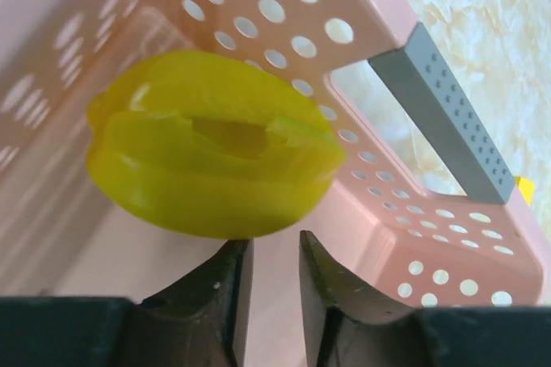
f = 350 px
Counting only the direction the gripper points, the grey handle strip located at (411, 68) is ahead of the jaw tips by 0.6cm.
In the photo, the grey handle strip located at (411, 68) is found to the right of the gripper.
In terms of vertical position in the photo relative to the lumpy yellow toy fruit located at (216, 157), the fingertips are further down.
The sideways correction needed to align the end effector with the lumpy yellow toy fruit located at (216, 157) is 1.7cm left.
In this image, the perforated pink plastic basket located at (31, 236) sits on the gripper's left.
